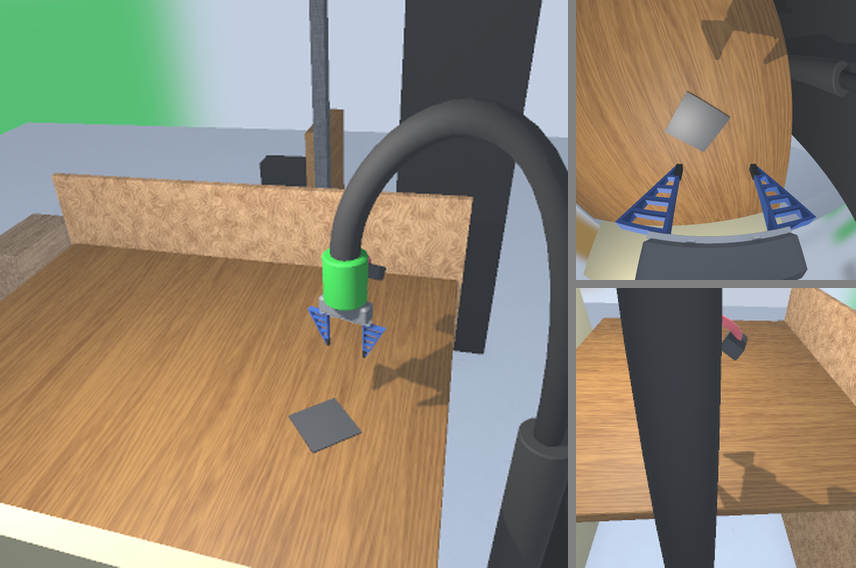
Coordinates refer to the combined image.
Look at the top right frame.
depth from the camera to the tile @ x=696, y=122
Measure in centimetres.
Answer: 26.3 cm
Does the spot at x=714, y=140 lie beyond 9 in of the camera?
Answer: yes
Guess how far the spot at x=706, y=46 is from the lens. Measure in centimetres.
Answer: 19.4 cm
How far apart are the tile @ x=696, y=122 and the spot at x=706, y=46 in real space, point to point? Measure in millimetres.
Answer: 143 mm
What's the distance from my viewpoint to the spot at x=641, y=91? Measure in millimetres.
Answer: 222 mm
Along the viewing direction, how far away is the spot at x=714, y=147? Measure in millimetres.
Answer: 301 mm
